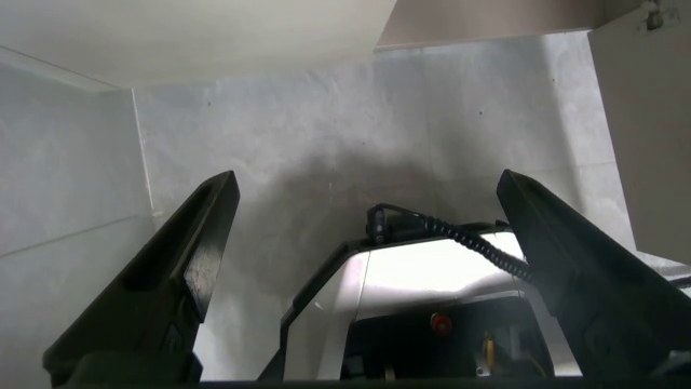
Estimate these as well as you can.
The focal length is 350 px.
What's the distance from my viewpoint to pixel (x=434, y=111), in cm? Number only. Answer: 68
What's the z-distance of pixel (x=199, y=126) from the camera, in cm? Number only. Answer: 65
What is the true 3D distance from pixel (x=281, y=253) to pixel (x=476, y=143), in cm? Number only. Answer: 45
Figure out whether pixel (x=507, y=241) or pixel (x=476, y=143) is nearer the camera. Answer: pixel (x=507, y=241)
